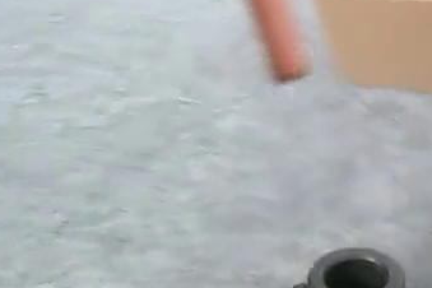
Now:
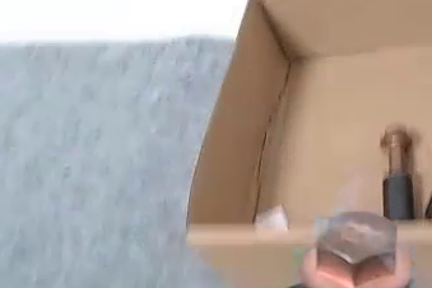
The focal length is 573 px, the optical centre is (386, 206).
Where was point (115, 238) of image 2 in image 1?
[236, 35]
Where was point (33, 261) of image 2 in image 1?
[162, 43]
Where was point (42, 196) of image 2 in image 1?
[179, 2]
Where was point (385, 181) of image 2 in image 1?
out of view
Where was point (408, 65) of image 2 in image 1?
out of view
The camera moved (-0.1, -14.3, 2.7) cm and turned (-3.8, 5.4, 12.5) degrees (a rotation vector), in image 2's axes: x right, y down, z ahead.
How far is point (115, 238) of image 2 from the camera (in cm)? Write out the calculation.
Same point in image 1: (236, 35)
Lens distortion: small
Without the rotation = (236, 35) rotated by (3.8, -5.4, -12.5) degrees = (133, 31)
Shift in y = 31 - 238 = -207 px
Pixels from centre = 31 - 206 = -175 px
Depth = (focal length * move down - pixels from centre * move ahead) / shift = (573 * (-14.3) - (-175) * 2.7) / (-207) = (-8193.9 - (-472.5)) / (-207) = -7721.4 / (-207) = 37.3 cm
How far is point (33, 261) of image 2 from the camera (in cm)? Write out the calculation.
Same point in image 1: (162, 43)
Lens distortion: small
Without the rotation = (162, 43) rotated by (3.8, -5.4, -12.5) degrees = (56, 55)
Shift in y = 55 - 261 = -206 px
Pixels from centre = 55 - 206 = -151 px
Depth = (focal length * move down - pixels from centre * move ahead) / shift = (573 * (-14.3) - (-151) * 2.7) / (-206) = (-8193.9 - (-407.7)) / (-206) = -7786.2 / (-206) = 37.8 cm
